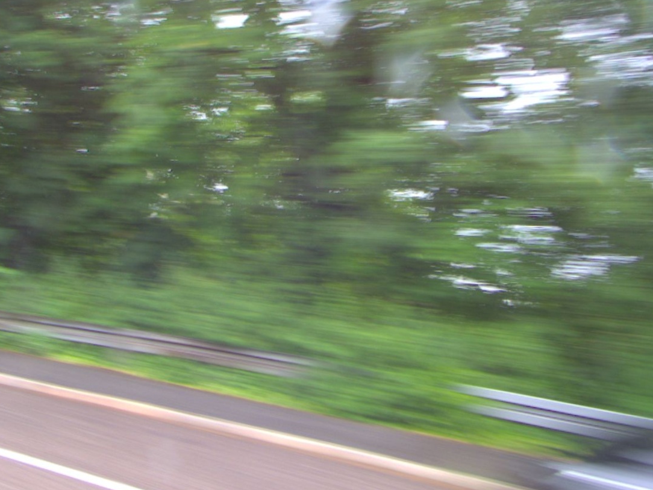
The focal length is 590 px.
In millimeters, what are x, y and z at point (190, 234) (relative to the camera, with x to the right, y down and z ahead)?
(-3312, -240, 14192)

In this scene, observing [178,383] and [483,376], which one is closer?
[483,376]

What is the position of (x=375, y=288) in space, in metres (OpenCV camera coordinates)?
(0.89, 0.79, 11.20)

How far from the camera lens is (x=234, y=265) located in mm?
11156

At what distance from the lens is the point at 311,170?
35.4ft

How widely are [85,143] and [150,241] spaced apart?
2260 mm

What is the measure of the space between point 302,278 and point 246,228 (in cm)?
226

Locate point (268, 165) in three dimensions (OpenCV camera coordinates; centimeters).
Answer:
(-108, -139, 1095)

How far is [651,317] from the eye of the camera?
8649 mm

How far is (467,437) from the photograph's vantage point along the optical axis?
6719 mm

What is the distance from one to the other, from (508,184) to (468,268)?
1.11 meters

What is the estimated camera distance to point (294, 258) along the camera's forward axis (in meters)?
11.1

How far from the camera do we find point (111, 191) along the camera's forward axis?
11.7 metres

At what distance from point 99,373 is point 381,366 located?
3822 mm

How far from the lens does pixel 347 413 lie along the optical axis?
7.00 meters

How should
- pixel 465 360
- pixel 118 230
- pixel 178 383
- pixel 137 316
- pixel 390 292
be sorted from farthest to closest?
pixel 118 230, pixel 390 292, pixel 137 316, pixel 178 383, pixel 465 360

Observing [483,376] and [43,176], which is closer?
[483,376]

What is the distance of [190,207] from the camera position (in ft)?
45.9

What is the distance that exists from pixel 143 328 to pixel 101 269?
17.4ft

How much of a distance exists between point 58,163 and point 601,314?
972cm

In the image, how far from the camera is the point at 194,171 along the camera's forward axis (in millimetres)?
12248

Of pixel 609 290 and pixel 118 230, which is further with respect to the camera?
pixel 118 230

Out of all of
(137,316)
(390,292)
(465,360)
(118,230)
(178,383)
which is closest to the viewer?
(465,360)
